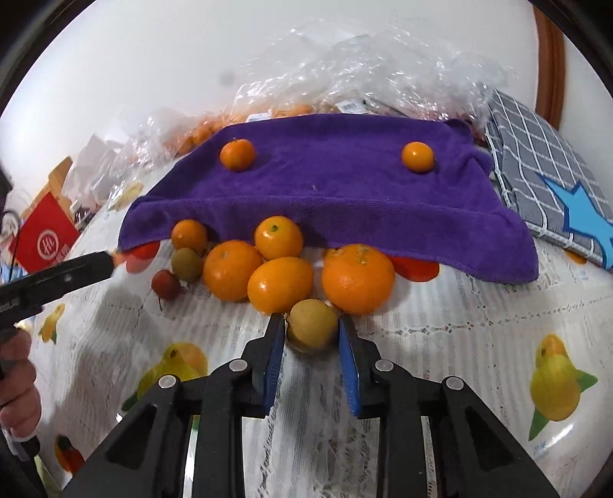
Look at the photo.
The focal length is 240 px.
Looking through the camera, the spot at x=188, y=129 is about 34.4 cm away.
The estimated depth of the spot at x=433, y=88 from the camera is 24.3 cm.
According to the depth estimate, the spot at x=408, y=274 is 14.6 cm from the camera.
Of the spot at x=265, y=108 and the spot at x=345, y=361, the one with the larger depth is the spot at x=265, y=108.
